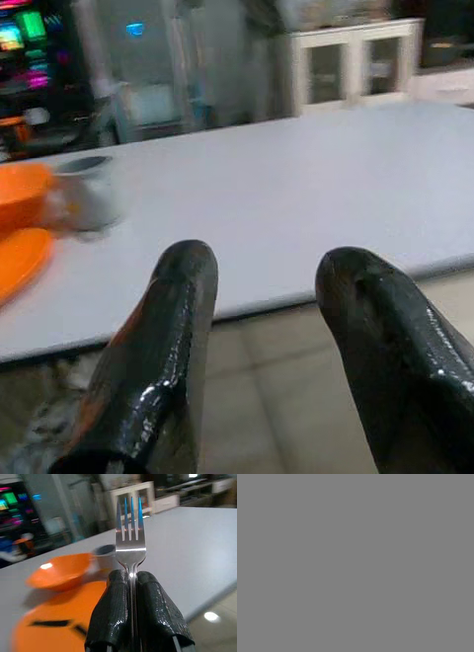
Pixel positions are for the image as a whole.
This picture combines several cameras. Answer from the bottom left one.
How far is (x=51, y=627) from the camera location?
303 mm

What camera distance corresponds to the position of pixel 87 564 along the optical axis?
43.9 cm

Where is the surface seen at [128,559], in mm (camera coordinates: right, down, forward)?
(6, -3, 118)

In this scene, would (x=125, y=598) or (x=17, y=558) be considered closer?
(x=125, y=598)

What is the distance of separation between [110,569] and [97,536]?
0.48 m

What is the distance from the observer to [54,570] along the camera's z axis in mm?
468

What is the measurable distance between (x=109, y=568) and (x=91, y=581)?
0.199 ft

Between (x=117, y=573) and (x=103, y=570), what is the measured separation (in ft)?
1.08

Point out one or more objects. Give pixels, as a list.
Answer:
- cup [104, 553]

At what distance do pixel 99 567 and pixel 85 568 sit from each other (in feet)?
0.15

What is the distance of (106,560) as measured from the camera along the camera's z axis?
1.314ft

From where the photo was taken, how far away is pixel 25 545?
0.83 meters

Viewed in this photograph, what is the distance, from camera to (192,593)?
1.045 ft

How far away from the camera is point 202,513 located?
2.749 ft

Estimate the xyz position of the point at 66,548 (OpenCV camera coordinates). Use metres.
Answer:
(-0.283, -0.073, 0.798)

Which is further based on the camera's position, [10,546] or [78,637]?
[10,546]

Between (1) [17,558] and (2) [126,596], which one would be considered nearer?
(2) [126,596]

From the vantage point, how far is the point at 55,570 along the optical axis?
469 mm
